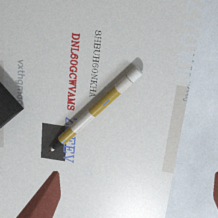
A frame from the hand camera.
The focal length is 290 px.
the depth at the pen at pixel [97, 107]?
296 millimetres
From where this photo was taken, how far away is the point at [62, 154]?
328 millimetres
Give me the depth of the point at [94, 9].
282 millimetres
